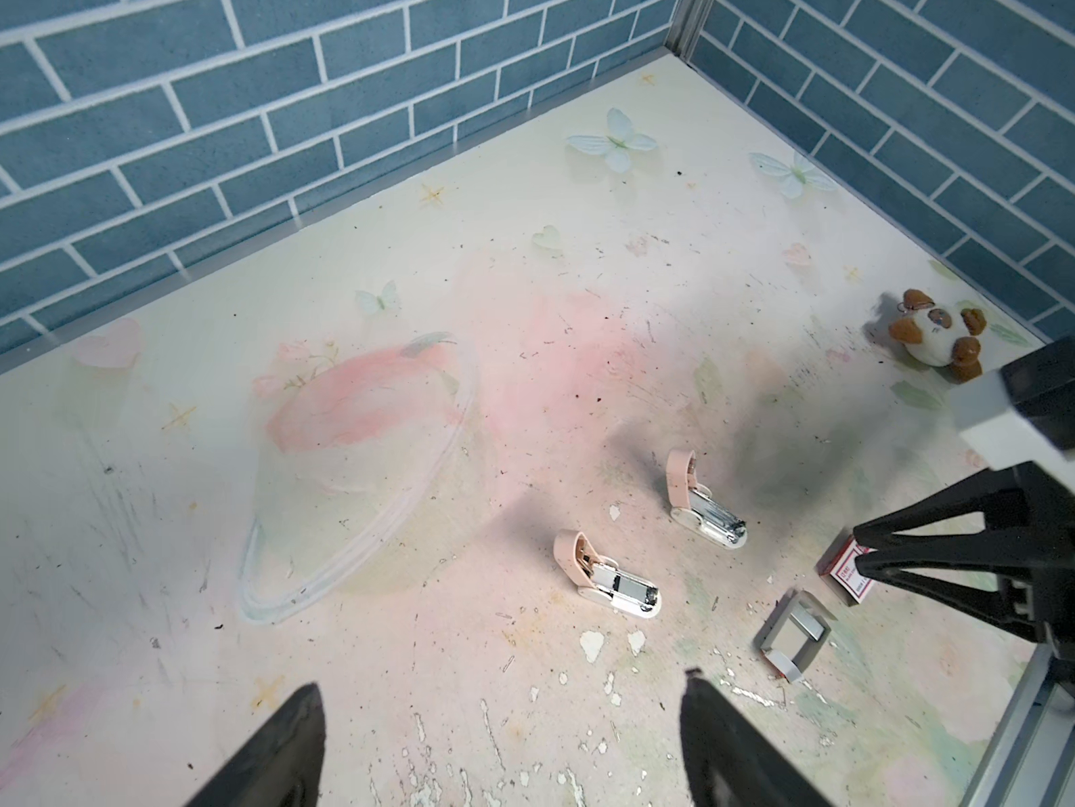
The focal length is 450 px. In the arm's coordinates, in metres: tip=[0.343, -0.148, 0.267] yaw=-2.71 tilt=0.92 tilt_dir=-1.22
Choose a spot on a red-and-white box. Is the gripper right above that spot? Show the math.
Red-and-white box: pixel (839, 568)
Spot straight below the gripper: (455, 682)
Error right in the image ≈ 0.317 m
Error up in the image ≈ 0.078 m
Image right, in the arm's axes = (cos(yaw), sin(yaw)) = (cos(-2.71), sin(-2.71)) = (-0.908, -0.418)
Image up, in the arm's axes = (-sin(yaw), cos(yaw)) = (0.418, -0.908)
Move = error right × image right + error up × image up = 0.317 × (-0.908, -0.418) + 0.078 × (0.418, -0.908) = (-0.255, -0.203) m
Goal = tip + move = (0.343, -0.148) + (-0.255, -0.203) = (0.088, -0.351) m
Length of the move = √((-0.255)² + (-0.203)²) = 0.326 m
Lined up (within 0.02 m)? 0.326 ≥ 0.02, so no
